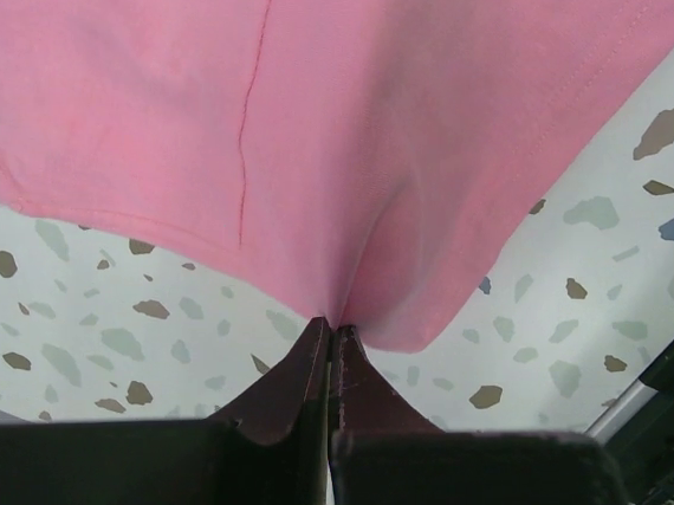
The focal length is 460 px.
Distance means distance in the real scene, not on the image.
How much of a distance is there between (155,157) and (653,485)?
0.303m

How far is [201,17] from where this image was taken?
17.5 centimetres

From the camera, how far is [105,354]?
282 mm

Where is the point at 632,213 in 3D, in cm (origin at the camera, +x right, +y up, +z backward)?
(12.1, 1.6, -18.2)

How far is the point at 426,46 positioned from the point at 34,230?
217 millimetres

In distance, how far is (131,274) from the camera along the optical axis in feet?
0.816

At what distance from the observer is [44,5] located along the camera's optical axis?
18.4 centimetres

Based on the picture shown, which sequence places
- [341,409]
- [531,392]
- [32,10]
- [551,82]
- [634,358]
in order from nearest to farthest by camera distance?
1. [341,409]
2. [551,82]
3. [32,10]
4. [634,358]
5. [531,392]

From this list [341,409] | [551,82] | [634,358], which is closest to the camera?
[341,409]

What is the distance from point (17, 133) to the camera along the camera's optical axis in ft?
0.689

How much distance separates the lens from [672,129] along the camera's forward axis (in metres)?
0.164

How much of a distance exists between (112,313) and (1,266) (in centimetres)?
6.7

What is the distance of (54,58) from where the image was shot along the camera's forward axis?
0.636 ft

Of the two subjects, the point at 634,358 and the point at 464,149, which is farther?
the point at 634,358

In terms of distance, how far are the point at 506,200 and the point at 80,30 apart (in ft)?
0.602

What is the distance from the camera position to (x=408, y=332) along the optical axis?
21.8cm

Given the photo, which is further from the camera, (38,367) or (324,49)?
(38,367)

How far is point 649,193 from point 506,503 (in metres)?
0.190

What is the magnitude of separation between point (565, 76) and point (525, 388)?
153mm

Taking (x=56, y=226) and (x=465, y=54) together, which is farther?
(x=56, y=226)

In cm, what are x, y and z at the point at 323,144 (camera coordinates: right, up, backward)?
(-0.5, 4.3, -18.5)

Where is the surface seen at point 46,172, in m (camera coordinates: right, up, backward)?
(-0.134, 0.037, -0.217)

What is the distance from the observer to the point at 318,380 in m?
0.094
